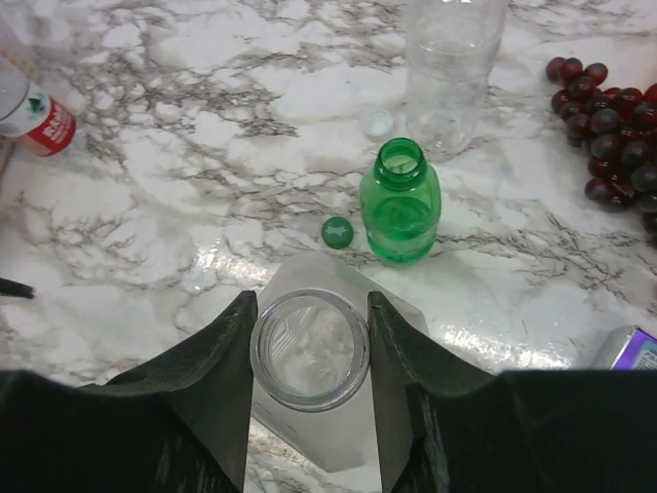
straight-line distance the spot at pixel 517,195 to the spot at pixel 62,221 (cm) = 49
depth to the spot at pixel 62,221 (cm) = 45
the spot at pixel 517,195/the spot at pixel 60,156 farther from lens = spot at pixel 60,156
d(the spot at pixel 77,60, the spot at pixel 237,95) (cm) = 24
